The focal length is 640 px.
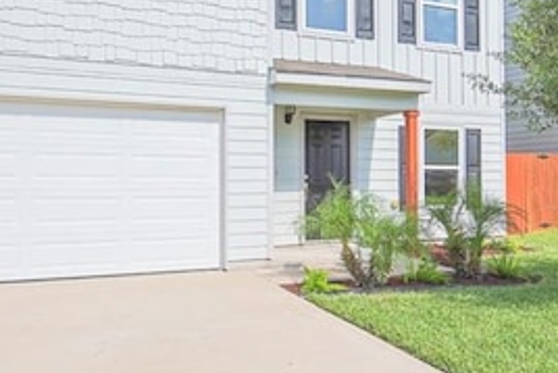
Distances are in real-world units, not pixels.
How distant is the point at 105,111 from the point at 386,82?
173 inches

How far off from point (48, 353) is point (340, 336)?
92.4 inches

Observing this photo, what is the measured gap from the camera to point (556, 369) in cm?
441

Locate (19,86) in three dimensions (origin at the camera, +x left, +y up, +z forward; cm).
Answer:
(312, 121, 763)

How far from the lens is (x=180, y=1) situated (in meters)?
8.50

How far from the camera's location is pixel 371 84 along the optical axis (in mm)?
9919

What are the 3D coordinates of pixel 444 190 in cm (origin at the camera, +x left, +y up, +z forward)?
(-315, -7, 1210)

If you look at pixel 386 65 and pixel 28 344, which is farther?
pixel 386 65

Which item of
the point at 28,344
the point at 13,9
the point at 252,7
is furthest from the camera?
the point at 252,7

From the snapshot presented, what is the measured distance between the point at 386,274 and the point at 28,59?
502cm

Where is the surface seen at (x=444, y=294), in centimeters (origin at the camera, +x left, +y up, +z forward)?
(-180, -117, 695)

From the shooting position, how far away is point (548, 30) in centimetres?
589

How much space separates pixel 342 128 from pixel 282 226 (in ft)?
6.89

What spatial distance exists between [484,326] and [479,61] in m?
8.05

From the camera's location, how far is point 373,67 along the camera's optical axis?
11132mm

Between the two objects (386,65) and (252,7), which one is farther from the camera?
(386,65)

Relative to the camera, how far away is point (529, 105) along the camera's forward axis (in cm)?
660

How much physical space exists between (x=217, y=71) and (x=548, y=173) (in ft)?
29.9

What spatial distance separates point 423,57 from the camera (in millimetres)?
11801

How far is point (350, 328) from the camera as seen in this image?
5751 mm

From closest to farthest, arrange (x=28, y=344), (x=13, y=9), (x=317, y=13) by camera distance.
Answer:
1. (x=28, y=344)
2. (x=13, y=9)
3. (x=317, y=13)

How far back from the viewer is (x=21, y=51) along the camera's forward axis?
767cm
